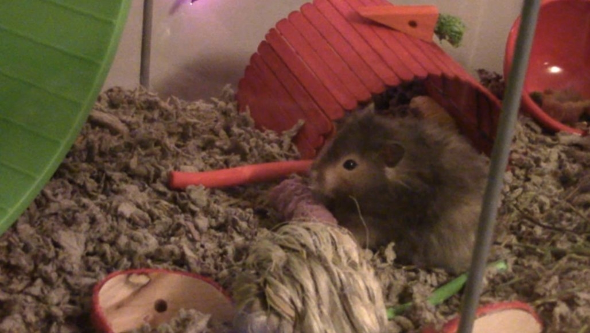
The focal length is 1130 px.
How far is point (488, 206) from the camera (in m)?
0.43
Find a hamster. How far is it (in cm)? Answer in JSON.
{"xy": [403, 188], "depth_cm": 57.9}
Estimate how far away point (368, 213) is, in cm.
58.3
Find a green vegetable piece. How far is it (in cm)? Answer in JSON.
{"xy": [444, 291], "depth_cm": 53.8}
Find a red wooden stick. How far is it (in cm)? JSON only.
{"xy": [238, 174], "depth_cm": 62.8}
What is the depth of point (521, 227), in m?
0.60
